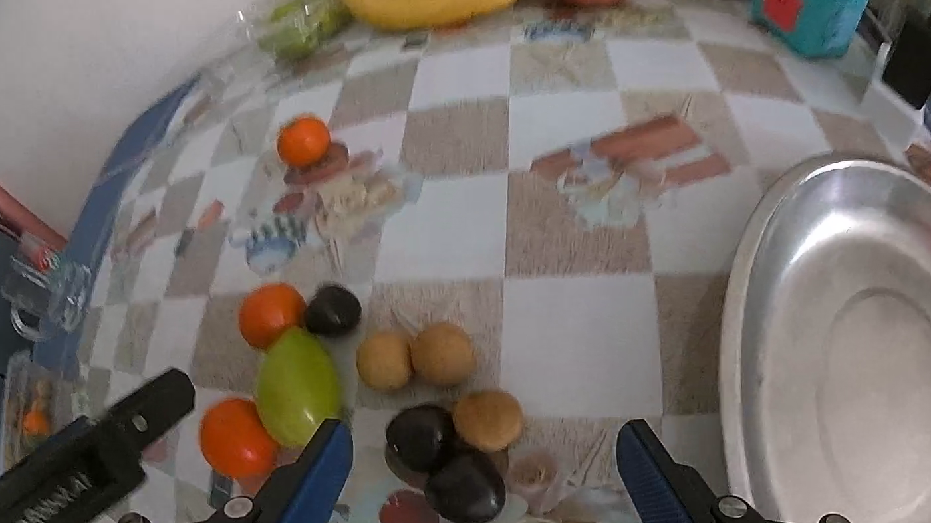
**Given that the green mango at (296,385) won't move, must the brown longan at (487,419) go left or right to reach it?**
left

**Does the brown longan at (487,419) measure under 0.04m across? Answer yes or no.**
yes

